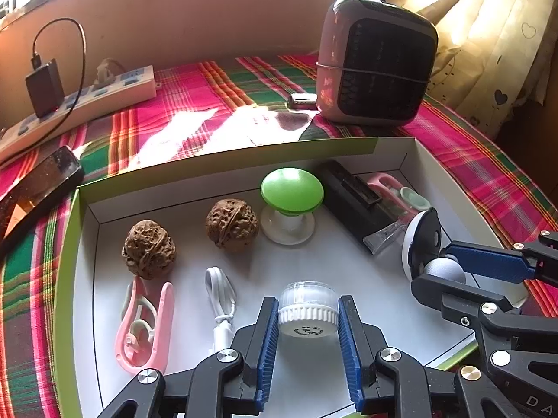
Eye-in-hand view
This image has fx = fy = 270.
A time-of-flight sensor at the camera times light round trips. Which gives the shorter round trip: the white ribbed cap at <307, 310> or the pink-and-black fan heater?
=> The white ribbed cap
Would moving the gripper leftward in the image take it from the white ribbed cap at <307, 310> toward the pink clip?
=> Yes
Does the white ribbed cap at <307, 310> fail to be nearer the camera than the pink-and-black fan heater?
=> No
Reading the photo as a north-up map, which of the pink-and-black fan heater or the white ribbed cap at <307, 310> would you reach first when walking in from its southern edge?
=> The white ribbed cap
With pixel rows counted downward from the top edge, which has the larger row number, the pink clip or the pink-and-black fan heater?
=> The pink clip
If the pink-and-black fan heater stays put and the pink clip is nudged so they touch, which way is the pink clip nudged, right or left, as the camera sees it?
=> Right
